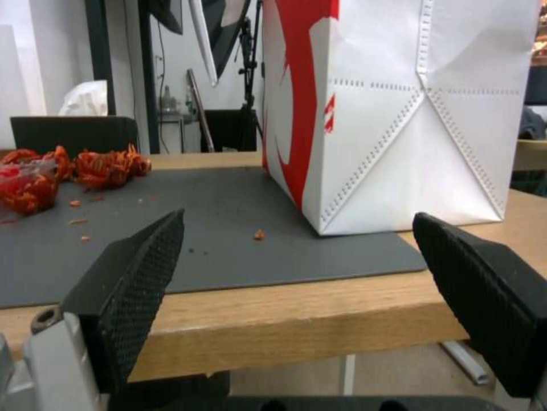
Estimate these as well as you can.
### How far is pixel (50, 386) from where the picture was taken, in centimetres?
About 6.0 cm.

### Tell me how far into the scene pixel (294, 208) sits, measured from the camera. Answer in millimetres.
About 309 mm from the camera.

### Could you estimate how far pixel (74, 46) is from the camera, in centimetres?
Around 81.0 cm.

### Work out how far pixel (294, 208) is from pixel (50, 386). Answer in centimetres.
roughly 26.0 cm

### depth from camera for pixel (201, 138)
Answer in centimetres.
That's 270.1 cm.

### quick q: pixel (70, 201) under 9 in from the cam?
No

